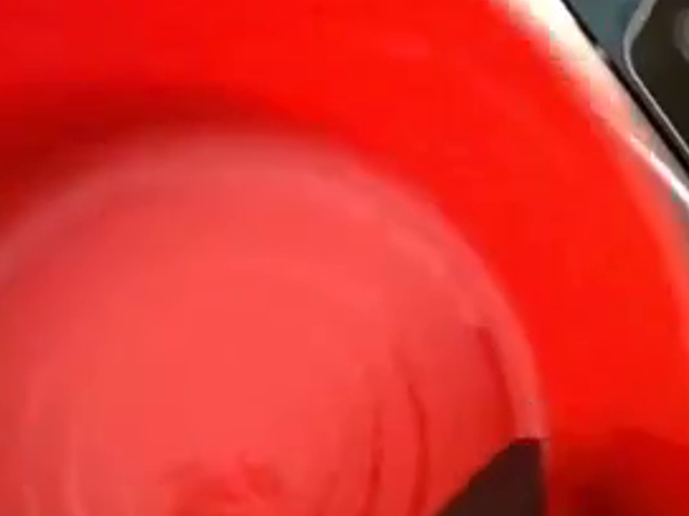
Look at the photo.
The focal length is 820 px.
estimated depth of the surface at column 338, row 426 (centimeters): 13.1
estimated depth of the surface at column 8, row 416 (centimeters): 14.3
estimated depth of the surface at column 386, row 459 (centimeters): 12.8
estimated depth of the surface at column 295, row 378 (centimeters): 13.4
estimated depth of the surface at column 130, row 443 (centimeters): 13.8
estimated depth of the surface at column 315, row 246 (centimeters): 13.7
